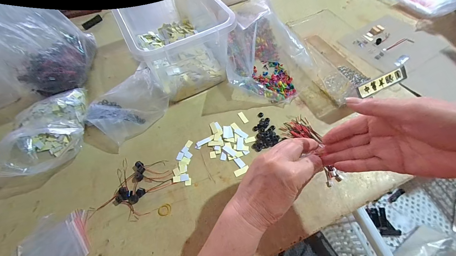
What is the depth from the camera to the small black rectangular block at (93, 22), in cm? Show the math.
Opposite edges: (83, 28), (101, 16)
Actual span across the line of sight ≈ 6.6 cm
Apparent span = sqrt((101 - 83)^2 + (28 - 16)^2) = 22 px
Focal length ≈ 200 px
Depth = focal length * actual span / apparent span = 200 * 6.6 / 22 = 60.0 cm
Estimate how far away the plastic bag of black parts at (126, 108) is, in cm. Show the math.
Opposite edges: (85, 142), (158, 83)
Actual span across the line of sight ≈ 19.2 cm
Apparent span = sqrt((158 - 85)^2 + (142 - 83)^2) = 94 px
Depth = focal length * actual span / apparent span = 200 * 19.2 / 94 = 40.9 cm
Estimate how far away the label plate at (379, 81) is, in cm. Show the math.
Opposite edges: (358, 94), (405, 71)
Actual span across the line of sight ≈ 9.8 cm
Apparent span = sqrt((405 - 358)^2 + (94 - 71)^2) = 52 px
Depth = focal length * actual span / apparent span = 200 * 9.8 / 52 = 37.7 cm
